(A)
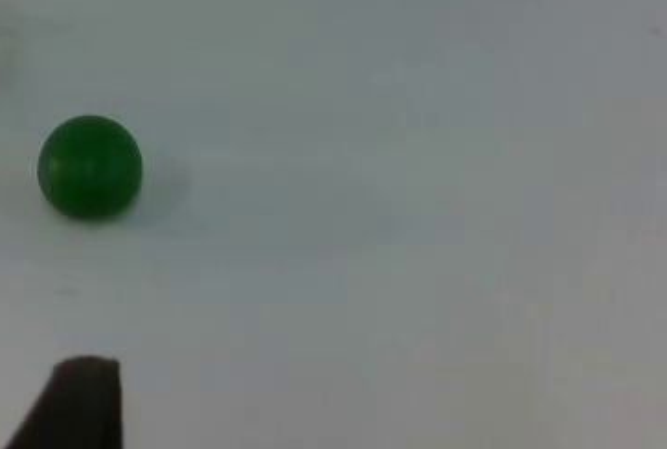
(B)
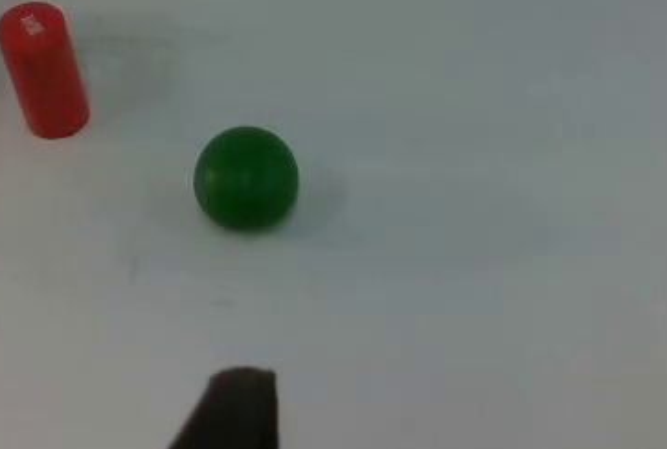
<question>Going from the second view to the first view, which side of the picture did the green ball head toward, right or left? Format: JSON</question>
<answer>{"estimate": "left"}</answer>
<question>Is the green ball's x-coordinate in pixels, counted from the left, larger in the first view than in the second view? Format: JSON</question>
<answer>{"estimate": "no"}</answer>
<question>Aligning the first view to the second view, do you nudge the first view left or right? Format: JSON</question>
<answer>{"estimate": "right"}</answer>
